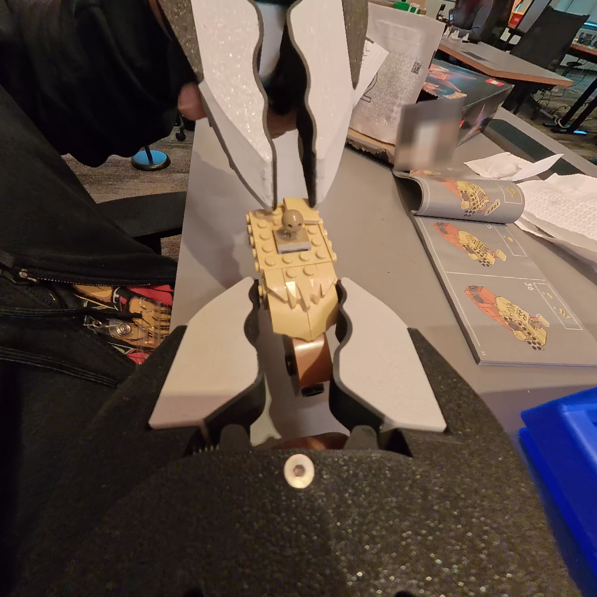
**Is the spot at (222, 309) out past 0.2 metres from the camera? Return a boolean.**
False

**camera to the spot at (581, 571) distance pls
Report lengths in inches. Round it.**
Approx. 5 inches.

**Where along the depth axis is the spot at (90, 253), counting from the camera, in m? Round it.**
Approx. 0.19 metres.

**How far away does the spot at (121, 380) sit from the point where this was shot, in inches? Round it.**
Approx. 7 inches.

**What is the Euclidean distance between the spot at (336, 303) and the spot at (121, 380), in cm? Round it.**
Approx. 16 centimetres.

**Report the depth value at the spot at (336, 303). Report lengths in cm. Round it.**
Approx. 12 centimetres.

